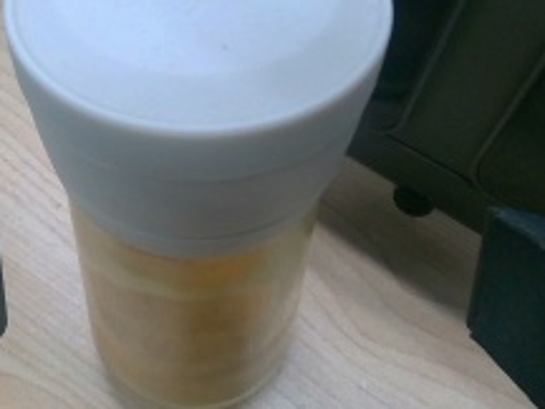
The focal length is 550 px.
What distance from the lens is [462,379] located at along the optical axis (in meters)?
0.177

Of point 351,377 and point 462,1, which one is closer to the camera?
point 462,1

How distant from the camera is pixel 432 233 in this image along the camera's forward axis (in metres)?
0.205

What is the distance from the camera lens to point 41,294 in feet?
0.578

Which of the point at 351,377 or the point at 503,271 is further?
the point at 351,377

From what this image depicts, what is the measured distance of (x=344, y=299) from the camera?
0.187 metres

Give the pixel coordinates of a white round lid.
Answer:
(198, 145)

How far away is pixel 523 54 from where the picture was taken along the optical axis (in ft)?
0.456

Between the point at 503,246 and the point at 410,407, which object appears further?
the point at 410,407

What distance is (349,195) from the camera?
211 mm

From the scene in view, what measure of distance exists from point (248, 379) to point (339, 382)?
0.037 m

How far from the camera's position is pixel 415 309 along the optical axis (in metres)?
0.189

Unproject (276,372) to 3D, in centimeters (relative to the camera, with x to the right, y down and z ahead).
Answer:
(0.1, 5.1, 17.0)

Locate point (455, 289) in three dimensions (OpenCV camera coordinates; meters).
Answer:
(0.059, 0.028, 0.194)

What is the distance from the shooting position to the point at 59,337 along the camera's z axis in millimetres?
169

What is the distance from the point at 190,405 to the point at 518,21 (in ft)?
0.413

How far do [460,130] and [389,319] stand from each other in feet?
0.209

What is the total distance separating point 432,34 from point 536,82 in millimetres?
28
